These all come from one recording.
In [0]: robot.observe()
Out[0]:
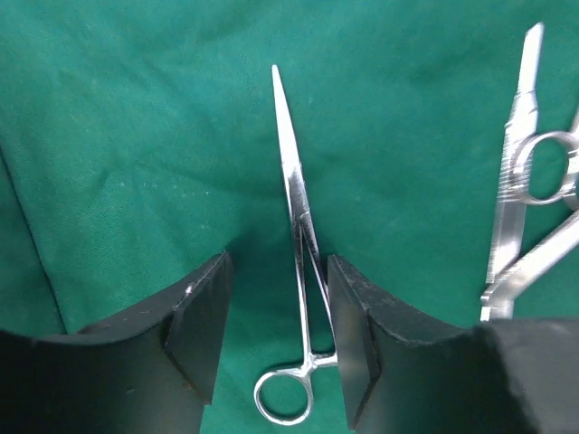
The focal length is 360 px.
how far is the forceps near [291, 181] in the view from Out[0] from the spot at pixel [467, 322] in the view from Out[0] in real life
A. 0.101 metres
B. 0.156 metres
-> A. 0.101 metres
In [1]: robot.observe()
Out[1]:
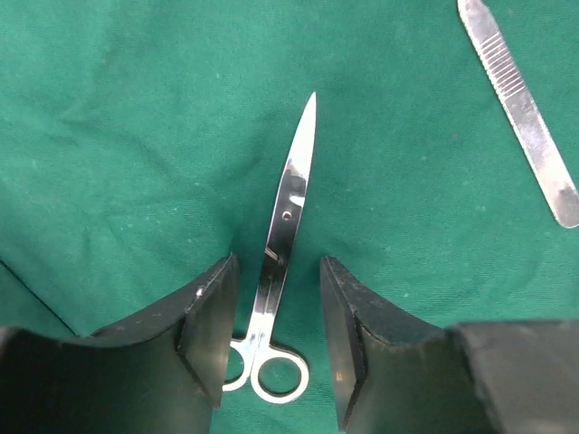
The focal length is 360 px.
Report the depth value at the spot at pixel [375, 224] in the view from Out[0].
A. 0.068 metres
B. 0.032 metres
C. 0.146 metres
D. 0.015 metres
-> C. 0.146 metres
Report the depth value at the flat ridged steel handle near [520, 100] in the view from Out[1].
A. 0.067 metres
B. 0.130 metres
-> B. 0.130 metres
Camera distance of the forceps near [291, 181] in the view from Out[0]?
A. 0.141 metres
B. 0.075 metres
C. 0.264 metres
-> A. 0.141 metres
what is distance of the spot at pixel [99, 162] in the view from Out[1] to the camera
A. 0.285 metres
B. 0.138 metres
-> B. 0.138 metres
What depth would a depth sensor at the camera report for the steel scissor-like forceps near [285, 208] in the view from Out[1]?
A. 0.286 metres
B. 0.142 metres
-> B. 0.142 metres
